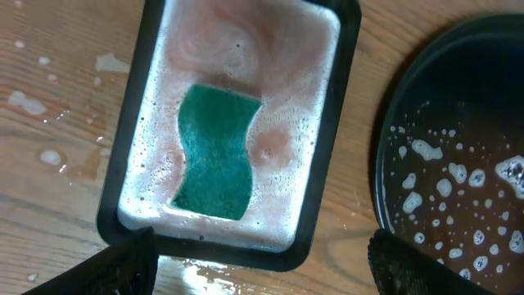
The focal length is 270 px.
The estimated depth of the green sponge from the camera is 260 mm.
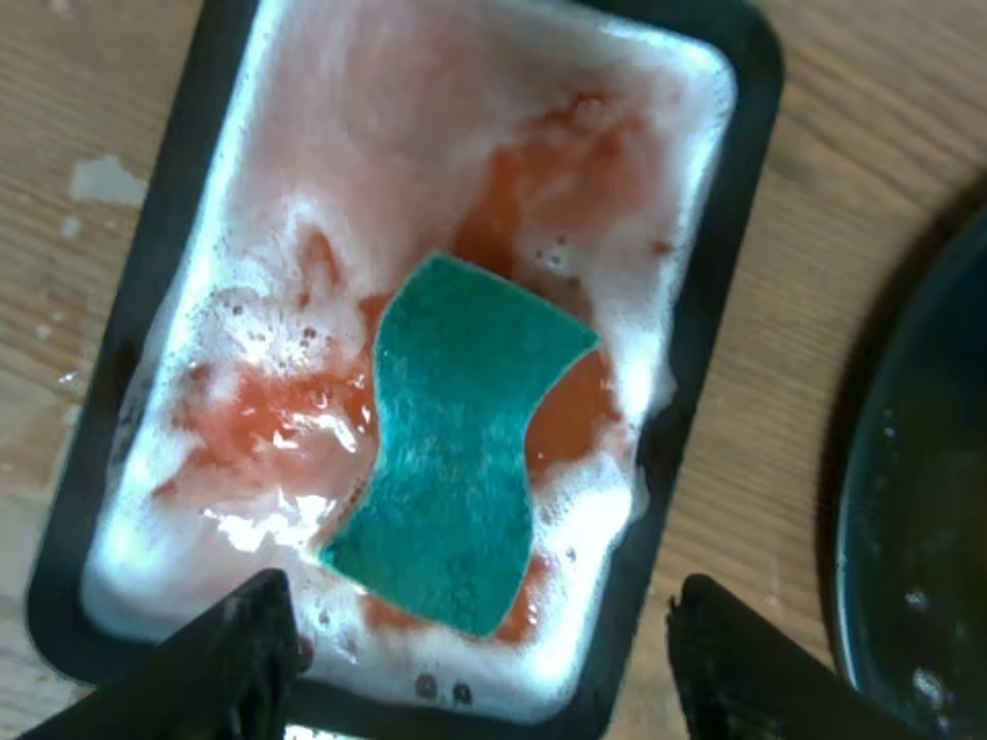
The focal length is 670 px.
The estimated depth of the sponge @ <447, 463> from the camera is 219 mm.
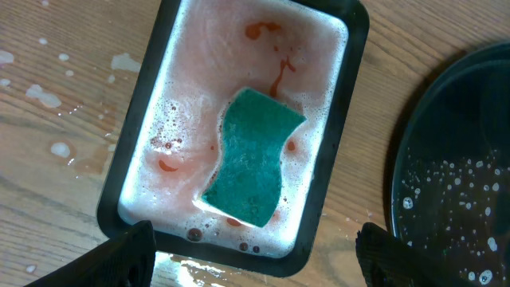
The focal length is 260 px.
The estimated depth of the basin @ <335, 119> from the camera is 271 mm.
